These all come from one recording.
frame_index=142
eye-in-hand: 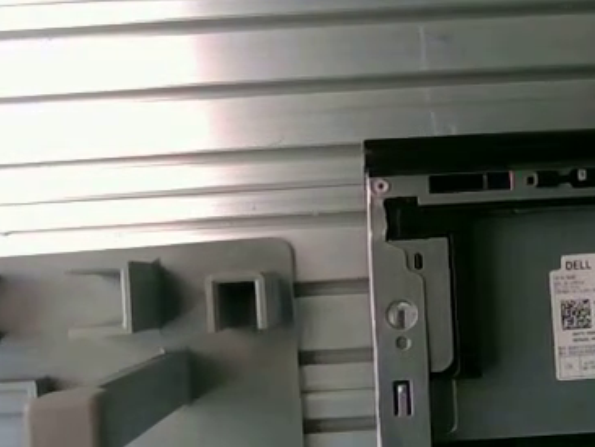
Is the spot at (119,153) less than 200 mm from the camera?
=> No.
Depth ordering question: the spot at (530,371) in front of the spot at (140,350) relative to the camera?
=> Yes.
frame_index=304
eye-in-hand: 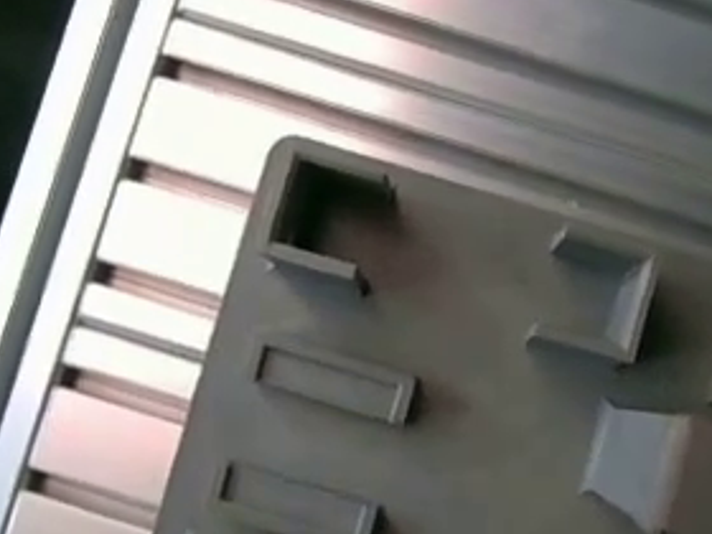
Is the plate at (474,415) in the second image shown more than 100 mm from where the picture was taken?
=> Yes.
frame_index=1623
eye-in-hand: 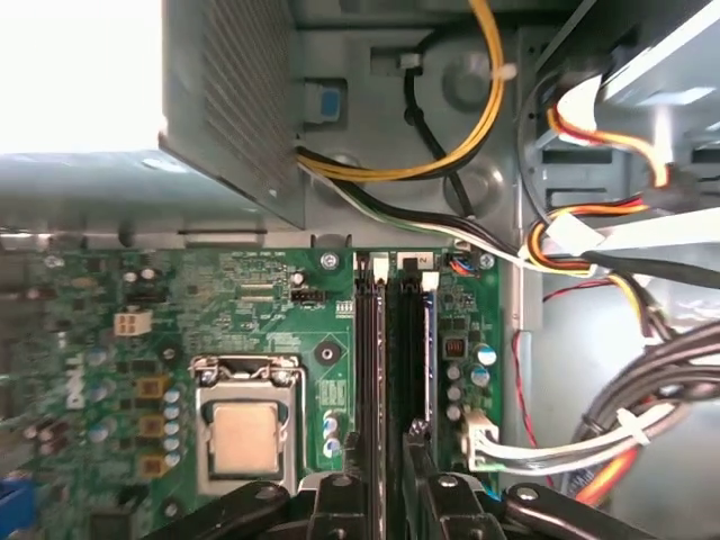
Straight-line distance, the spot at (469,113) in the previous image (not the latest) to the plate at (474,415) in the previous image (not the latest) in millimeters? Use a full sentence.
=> A string stretched from the spot at (469,113) in the previous image (not the latest) to the plate at (474,415) in the previous image (not the latest) would measure 111 mm.
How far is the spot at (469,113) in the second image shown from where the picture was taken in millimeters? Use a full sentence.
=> The spot at (469,113) in the second image shown sits 374 mm from the camera.
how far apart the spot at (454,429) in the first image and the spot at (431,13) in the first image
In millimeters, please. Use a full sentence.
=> A string stretched from the spot at (454,429) in the first image to the spot at (431,13) in the first image would measure 260 mm.
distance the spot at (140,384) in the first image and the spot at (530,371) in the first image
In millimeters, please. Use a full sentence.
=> Going straight from the spot at (140,384) in the first image to the spot at (530,371) in the first image covers 176 mm.
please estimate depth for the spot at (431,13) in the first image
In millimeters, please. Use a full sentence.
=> The distance between the lens and the spot at (431,13) in the first image is 381 mm.
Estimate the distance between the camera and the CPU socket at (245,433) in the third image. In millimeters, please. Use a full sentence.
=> The range from the camera to the CPU socket at (245,433) in the third image is 204 mm.
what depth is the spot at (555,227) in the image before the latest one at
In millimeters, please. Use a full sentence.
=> Relative to the camera, the spot at (555,227) in the image before the latest one sits at a depth of 359 mm.
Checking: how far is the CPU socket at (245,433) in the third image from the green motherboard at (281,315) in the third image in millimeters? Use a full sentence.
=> Between the CPU socket at (245,433) in the third image and the green motherboard at (281,315) in the third image, the distance is 56 mm.
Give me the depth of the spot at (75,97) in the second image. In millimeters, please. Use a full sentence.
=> The z-distance from the camera to the spot at (75,97) in the second image is 388 mm.
